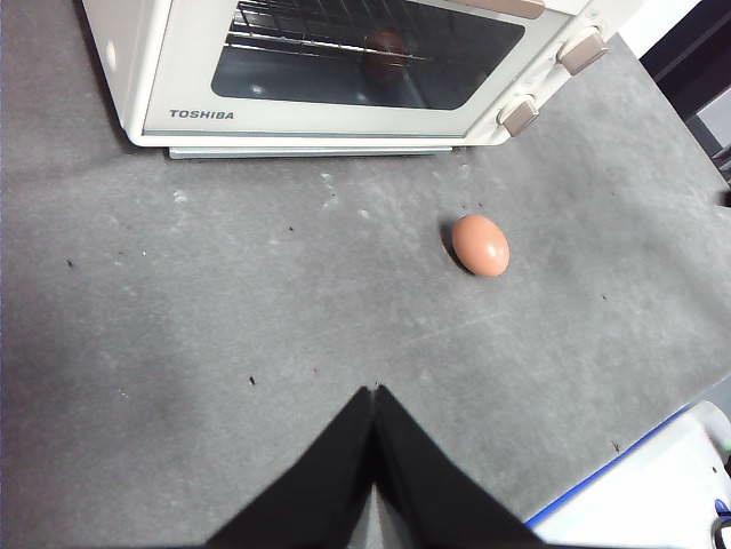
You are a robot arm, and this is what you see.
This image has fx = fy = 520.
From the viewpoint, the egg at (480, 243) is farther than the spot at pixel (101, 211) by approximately 4.9 inches.
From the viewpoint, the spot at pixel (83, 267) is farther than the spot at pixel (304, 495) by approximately 8.9 inches.
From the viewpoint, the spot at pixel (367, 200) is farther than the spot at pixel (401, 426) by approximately 13.8 inches.
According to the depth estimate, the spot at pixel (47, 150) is 12.9 inches from the camera.
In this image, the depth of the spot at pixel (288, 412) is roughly 12.7 inches.
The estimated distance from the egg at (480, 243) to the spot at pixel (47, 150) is 12.8 inches.
